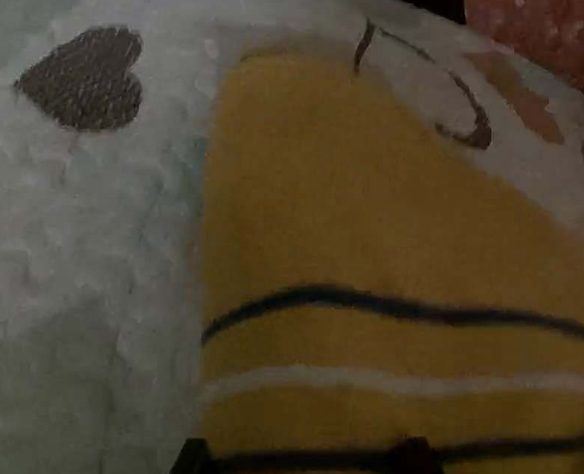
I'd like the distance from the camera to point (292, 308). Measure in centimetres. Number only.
11.5
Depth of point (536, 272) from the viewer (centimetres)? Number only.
14.3
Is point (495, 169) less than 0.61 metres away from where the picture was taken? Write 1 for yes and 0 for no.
1
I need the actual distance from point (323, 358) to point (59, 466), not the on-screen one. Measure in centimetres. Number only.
9.6
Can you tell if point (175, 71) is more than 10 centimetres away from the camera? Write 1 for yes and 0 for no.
1
